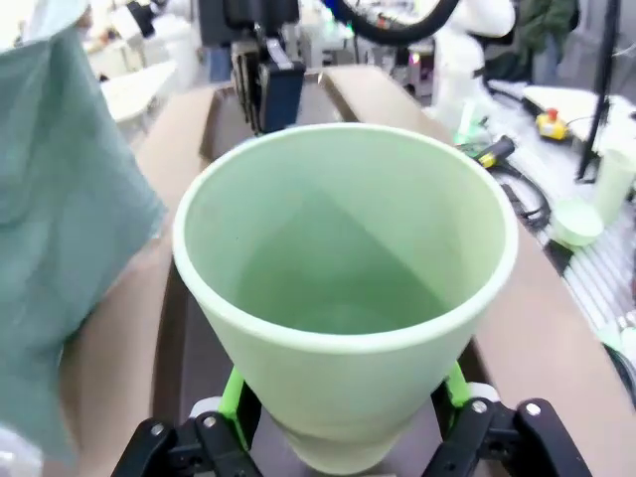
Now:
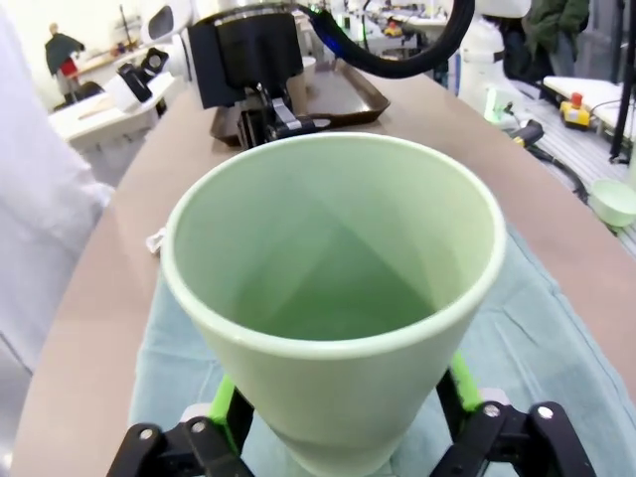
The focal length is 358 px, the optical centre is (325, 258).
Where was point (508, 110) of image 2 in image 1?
[482, 124]
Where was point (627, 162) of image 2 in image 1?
[593, 181]
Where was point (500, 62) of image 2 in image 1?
[479, 77]
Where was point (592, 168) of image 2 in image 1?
[560, 184]
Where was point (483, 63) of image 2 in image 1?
[462, 79]
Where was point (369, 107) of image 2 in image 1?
hidden
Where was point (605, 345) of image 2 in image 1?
[524, 368]
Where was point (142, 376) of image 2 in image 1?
[151, 381]
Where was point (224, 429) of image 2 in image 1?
on the gripper
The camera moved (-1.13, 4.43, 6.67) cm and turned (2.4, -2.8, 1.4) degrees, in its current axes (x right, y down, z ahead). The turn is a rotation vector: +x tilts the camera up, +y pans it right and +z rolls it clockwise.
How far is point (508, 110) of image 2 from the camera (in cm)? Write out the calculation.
Match in image 1: (482, 124)
Lens distortion: too large to triangulate
Depth ≈ 79.0 cm
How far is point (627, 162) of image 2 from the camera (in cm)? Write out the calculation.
Match in image 1: (593, 181)
Lens distortion: too large to triangulate
Depth ≈ 56.0 cm
